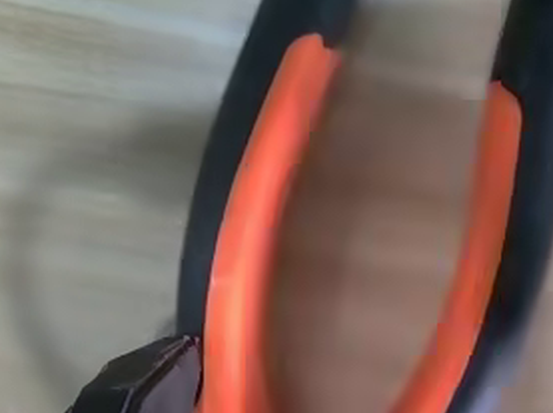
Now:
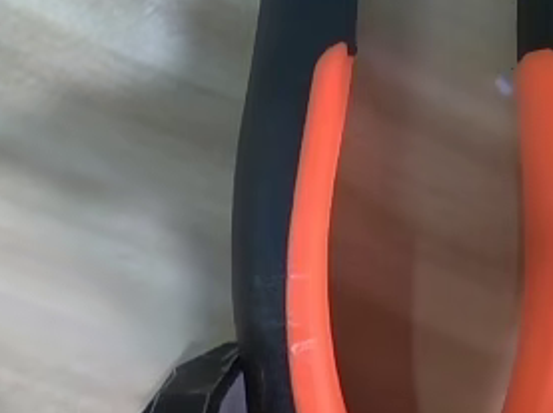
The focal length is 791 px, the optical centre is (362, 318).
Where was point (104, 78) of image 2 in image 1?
out of view
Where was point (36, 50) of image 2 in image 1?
out of view
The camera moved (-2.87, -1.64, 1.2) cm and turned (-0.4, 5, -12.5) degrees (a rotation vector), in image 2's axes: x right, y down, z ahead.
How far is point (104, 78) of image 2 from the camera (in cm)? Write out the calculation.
In image 1: out of view, so can't triangulate
Depth ~ 11.1 cm
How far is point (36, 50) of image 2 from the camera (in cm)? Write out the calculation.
In image 1: out of view, so can't triangulate
Depth ~ 10.9 cm
